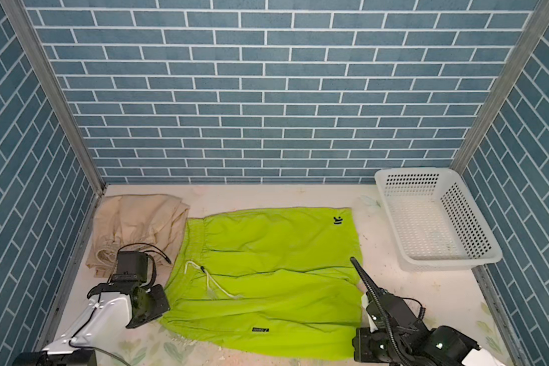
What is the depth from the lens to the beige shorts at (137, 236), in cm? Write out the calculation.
Actual span ≈ 25.5 cm
Edges: (93, 235), (181, 237)
Apparent span = √((181 − 93)² + (237 − 235)²) = 88 px
Focal length ≈ 370 px
Depth = focal length × actual span / apparent span = 370 × 25.5 / 88 = 107.2 cm
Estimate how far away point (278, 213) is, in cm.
116.7
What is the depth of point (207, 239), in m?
1.085
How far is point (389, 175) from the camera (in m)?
1.157
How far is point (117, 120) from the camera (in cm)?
109.1
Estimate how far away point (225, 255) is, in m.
1.047
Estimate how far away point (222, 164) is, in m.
1.233
